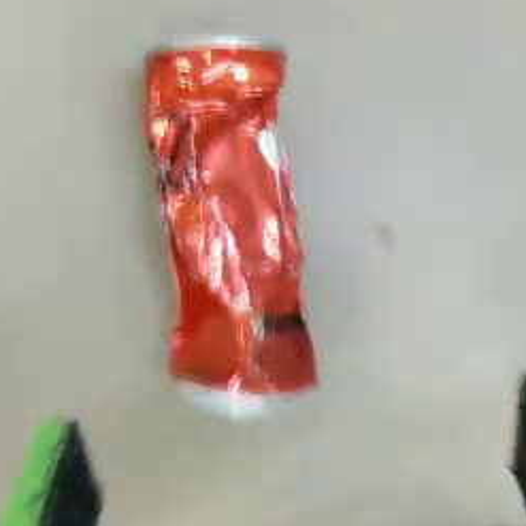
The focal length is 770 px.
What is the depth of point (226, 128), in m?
0.245
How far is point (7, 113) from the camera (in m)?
0.277
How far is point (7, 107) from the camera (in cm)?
27.7
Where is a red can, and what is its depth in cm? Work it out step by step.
Position in the image: (211, 92)
Endpoints: (210, 42), (247, 415)
Size in pixels = sqrt((247 - 210)**2 + (415 - 42)**2) = 375 px
Physical size ~ 12.1 cm
Distance from the camera = focal length * physical size / size in pixels = 770 * 12.1 / 375 = 24.8 cm
